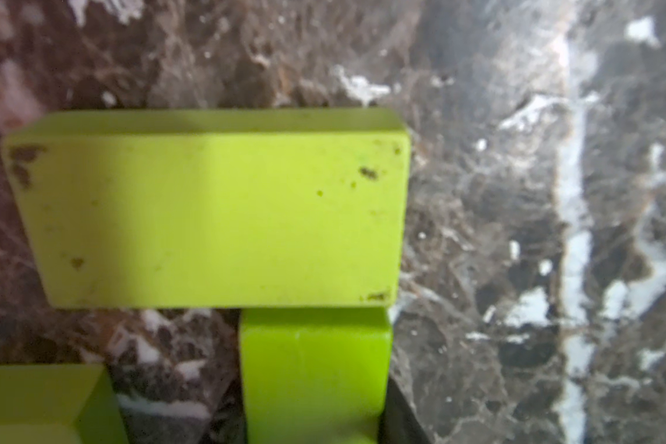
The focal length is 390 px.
Which direction, right or left, in the image should the green crossbar be carried to place it onto the green stem block at (315, 414)? Return JSON.
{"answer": "right"}
Turn this picture upside down. Is the green stem block at (315, 414) then on the right or left of the green crossbar? Return JSON.
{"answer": "left"}
